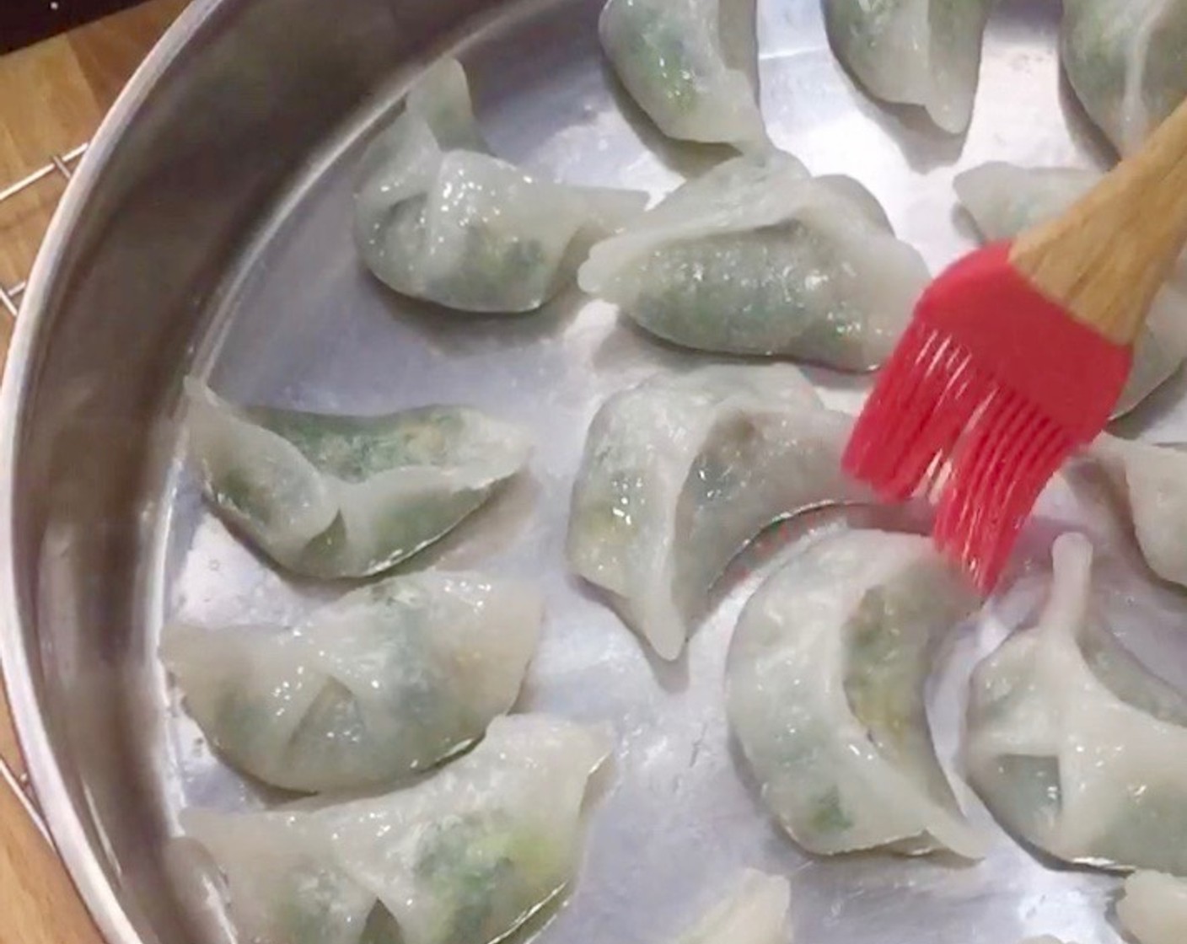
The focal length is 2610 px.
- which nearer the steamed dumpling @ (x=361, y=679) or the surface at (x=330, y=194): The steamed dumpling @ (x=361, y=679)
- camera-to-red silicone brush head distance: 0.50 meters
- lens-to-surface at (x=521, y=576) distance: 0.53 meters
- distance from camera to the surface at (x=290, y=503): 0.52 meters
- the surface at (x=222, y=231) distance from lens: 0.57 meters
